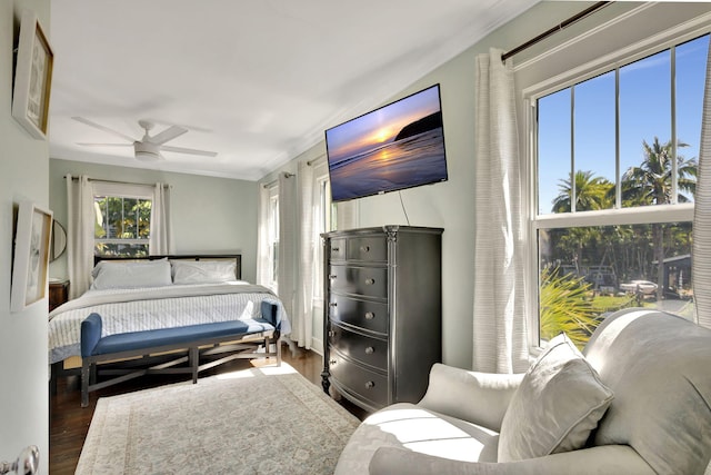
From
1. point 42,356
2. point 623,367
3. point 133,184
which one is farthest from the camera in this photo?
point 133,184

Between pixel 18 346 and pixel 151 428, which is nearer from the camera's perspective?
pixel 18 346

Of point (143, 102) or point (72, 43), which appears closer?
point (72, 43)

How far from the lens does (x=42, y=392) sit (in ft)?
4.13

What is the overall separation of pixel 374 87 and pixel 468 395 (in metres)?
2.39

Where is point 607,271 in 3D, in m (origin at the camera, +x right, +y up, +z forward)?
(1.17, -0.16, 1.60)

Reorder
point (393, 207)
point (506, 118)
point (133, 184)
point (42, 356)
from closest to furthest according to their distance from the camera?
1. point (42, 356)
2. point (506, 118)
3. point (393, 207)
4. point (133, 184)

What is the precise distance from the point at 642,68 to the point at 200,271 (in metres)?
5.03

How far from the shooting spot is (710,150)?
1.08 metres

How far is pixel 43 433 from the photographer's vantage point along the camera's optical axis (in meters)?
1.26

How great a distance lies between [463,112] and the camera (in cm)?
223

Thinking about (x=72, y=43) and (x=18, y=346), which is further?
(x=72, y=43)

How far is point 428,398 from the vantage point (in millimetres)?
1588

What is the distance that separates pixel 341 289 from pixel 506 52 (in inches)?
70.0

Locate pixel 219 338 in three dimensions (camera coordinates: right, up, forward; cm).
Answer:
(-127, -94, 323)

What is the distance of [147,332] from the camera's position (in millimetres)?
3154

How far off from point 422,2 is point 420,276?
1.56m

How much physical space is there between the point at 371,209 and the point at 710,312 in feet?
7.54

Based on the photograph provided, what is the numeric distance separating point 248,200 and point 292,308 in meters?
2.50

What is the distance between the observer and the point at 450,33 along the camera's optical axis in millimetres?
2156

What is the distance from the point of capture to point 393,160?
2438 millimetres

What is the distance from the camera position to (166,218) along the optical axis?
17.5ft

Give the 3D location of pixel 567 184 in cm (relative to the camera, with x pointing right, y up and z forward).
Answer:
(107, 27, 175)
